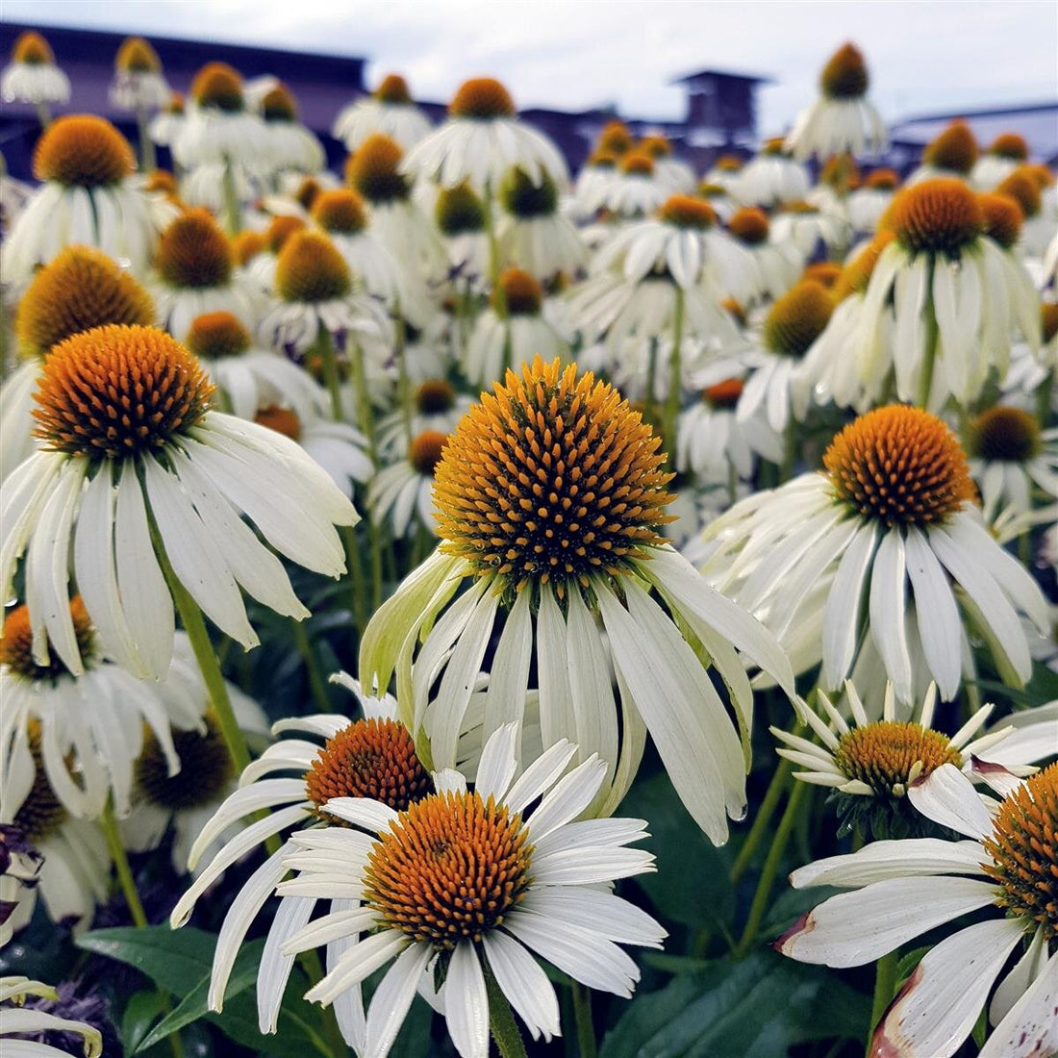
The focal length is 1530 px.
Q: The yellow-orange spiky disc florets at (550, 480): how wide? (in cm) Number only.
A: 3.6
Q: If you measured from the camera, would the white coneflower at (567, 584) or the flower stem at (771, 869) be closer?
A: white coneflower
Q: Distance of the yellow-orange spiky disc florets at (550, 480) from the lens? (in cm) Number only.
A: 24.3
